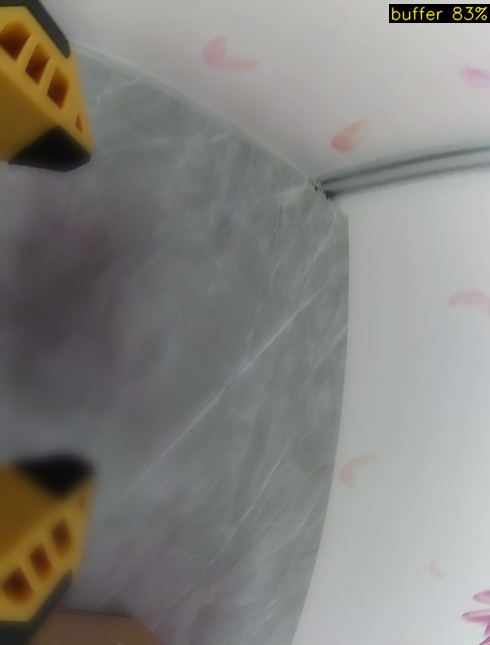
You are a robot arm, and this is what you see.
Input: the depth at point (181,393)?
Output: 0.250 m
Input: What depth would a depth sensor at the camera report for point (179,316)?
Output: 0.252 m
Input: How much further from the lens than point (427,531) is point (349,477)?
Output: 0.095 m
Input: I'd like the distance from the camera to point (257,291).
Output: 0.315 m
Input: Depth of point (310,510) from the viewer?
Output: 0.378 m
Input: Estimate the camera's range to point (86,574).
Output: 0.171 m
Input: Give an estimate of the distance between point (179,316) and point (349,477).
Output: 0.328 m
